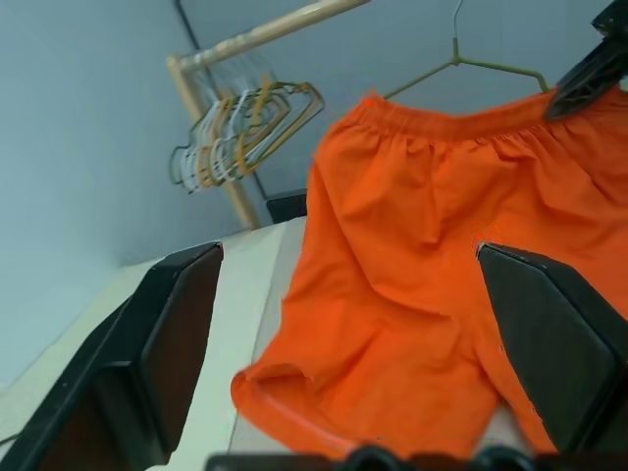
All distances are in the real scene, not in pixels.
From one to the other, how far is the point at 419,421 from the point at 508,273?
21.8 centimetres

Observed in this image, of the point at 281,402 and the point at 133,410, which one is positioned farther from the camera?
the point at 281,402

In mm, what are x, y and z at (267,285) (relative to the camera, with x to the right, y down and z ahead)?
(-64, 64, 551)

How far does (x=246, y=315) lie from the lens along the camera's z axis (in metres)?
0.50

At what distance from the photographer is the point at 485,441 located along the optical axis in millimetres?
259

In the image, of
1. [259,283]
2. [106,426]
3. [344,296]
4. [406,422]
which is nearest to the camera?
[106,426]

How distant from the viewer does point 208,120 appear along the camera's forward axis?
0.65 metres

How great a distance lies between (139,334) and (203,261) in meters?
0.03

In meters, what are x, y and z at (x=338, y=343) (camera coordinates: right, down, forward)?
(0.021, 0.087, 0.325)

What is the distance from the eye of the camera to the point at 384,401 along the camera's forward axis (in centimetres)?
29.0

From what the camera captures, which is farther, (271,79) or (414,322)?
(271,79)

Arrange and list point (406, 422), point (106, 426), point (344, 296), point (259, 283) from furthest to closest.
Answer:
point (259, 283) > point (344, 296) > point (406, 422) > point (106, 426)

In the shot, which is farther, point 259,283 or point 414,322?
point 259,283

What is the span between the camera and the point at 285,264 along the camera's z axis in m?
0.59

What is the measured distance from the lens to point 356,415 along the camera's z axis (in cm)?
28.9

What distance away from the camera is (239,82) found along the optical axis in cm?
64.8

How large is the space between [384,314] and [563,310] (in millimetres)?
274

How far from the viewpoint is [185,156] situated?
1.999 feet

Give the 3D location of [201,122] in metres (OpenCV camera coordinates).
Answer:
(-0.187, -0.199, 0.653)

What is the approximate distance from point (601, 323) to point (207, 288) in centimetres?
7.8

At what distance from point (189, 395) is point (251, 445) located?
26.6cm

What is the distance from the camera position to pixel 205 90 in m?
0.66

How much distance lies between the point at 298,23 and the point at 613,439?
671 millimetres
